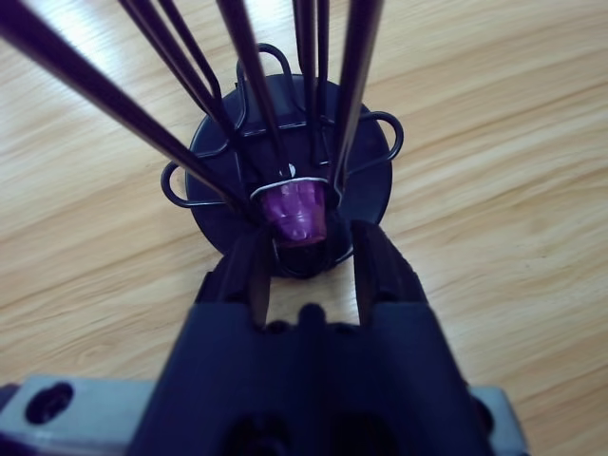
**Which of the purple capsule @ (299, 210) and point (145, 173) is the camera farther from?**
point (145, 173)

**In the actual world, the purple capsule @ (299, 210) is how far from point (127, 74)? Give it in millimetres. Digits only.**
148

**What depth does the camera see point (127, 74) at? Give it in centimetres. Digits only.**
16.7

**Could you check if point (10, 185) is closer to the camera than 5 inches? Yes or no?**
no

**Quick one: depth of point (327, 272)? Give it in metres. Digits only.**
0.153

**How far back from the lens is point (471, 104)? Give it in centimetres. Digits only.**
15.8

